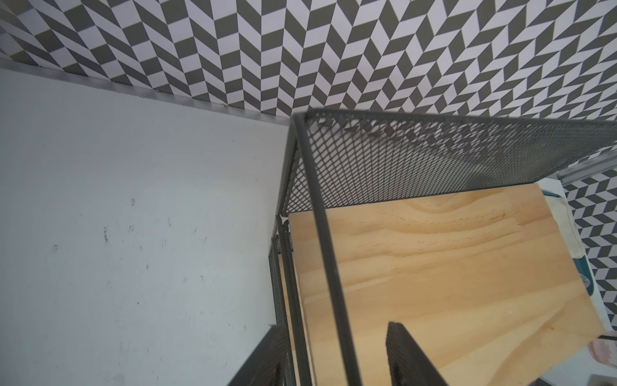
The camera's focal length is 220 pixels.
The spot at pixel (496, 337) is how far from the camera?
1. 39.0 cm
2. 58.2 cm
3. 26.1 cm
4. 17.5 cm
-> 4
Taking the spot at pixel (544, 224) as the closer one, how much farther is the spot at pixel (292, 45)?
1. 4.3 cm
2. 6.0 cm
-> 1
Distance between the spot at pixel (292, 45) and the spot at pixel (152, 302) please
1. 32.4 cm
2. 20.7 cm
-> 1
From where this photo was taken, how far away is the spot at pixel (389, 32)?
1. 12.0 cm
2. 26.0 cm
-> 2
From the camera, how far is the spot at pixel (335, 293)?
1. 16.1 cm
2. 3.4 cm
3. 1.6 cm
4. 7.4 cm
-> 4
